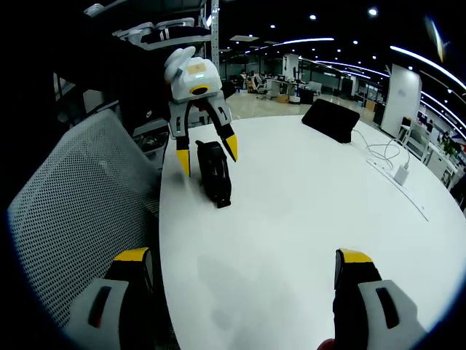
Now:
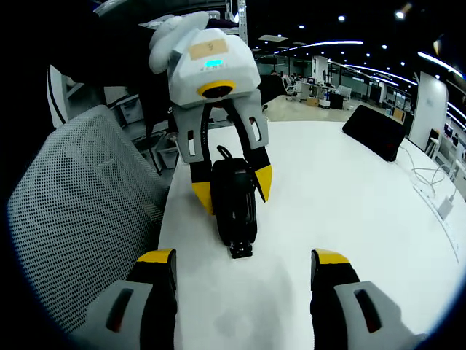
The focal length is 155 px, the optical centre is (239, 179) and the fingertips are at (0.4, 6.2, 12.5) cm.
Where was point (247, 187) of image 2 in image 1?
[222, 155]
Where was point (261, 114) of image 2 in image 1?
[225, 104]
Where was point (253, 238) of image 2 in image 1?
[229, 192]
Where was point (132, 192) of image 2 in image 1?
[131, 182]
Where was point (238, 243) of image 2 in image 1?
[219, 197]
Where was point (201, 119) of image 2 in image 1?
[185, 110]
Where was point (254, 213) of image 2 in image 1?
[228, 175]
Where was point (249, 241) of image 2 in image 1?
[227, 193]
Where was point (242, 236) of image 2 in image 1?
[221, 188]
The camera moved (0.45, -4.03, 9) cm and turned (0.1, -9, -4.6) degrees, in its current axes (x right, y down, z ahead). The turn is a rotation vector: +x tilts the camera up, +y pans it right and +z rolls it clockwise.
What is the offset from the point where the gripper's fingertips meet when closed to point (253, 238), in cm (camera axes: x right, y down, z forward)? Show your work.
In image 1: (229, 192)
Lens distortion: small
Corrected for the turn = (229, 192) rotated by (-0.1, 9, 4.6) degrees = (252, 192)
Parallax in y = 192 - 238 = -46 px
Pixels from centre = 192 - 179 = 13 px
Depth = (focal length · move down - pixels from centre · move ahead) / parallax = (155 · (-4.03) - 13 · 9) / (-46) = (-624.65 - 117) / (-46) = -741.65 / (-46) = 16.1 cm
Right of the camera ≈ 1.5 cm
Down from the camera ≈ 6.5 cm
Offset = (right, down, depth) - fingertips = (1.5, 6.5, 16.1) - (0.4, 6.2, 12.5) = (1.1, 0.3, 3.6) cm
Between the fingers? no
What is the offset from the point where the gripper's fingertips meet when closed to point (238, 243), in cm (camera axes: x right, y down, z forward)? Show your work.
In image 1: (219, 197)
Lens distortion: small
Corrected for the turn = (219, 197) rotated by (-0.1, 9, 4.6) degrees = (242, 196)
Parallax in y = 196 - 243 = -47 px
Pixels from centre = 196 - 179 = 17 px
Depth = (focal length · move down - pixels from centre · move ahead) / parallax = (155 · (-4.03) - 17 · 9) / (-47) = (-624.65 - 153) / (-47) = -777.65 / (-47) = 16.5 cm
Right of the camera ≈ -0.2 cm
Down from the camera ≈ 7.3 cm
Offset = (right, down, depth) - fingertips = (-0.2, 7.3, 16.5) - (0.4, 6.2, 12.5) = (-0.6, 1.1, 4.0) cm
Between the fingers? no
